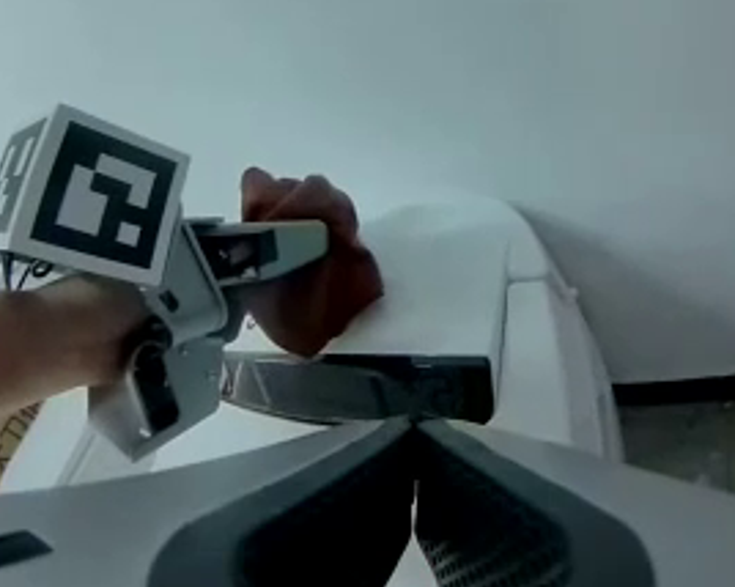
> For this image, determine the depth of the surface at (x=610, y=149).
Maybe 0.294 metres.
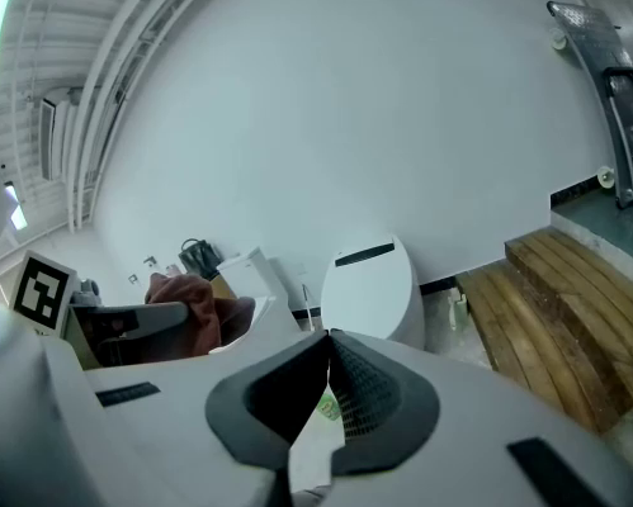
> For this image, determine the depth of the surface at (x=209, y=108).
Maybe 0.949 metres.
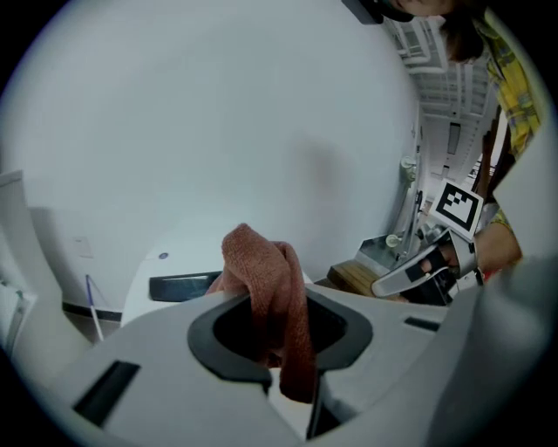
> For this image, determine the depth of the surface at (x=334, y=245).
Maybe 0.787 metres.
